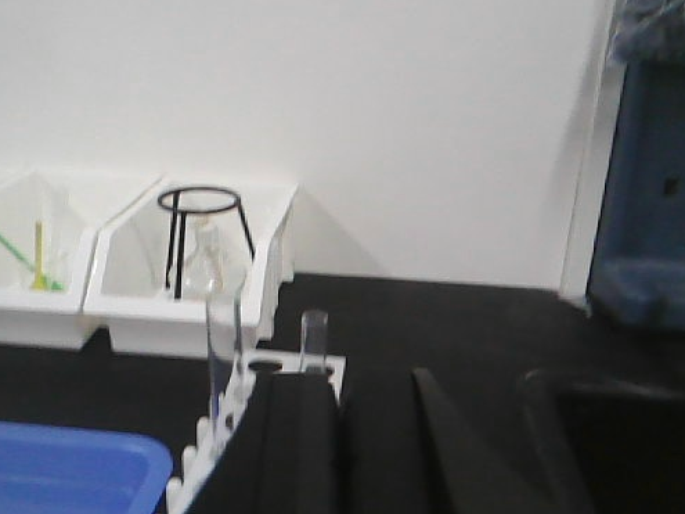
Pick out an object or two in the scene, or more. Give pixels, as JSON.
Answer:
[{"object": "rack", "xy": [334, 369]}]

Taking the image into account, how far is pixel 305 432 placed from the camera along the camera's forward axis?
3.75 inches

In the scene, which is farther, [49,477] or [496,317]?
[496,317]

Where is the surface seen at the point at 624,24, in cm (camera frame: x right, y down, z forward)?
(25.7, -21.2, 62.3)

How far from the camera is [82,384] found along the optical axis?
1.948 feet

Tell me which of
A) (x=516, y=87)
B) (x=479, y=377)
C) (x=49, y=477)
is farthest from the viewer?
(x=516, y=87)

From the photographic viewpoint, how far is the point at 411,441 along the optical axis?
97 millimetres

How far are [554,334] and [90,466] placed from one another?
0.464m

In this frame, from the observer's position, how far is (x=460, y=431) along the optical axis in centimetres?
9.7

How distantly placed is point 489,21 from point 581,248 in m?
0.274

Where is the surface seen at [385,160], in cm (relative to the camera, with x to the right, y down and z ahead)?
(4.9, -11.0, 77.2)

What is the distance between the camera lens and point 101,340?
26.03 inches

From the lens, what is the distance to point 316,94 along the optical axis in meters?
0.749

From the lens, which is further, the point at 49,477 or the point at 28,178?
the point at 28,178

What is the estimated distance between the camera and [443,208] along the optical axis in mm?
790

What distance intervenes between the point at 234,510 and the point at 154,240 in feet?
2.239

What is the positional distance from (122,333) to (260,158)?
26.2cm

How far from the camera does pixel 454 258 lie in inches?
31.99
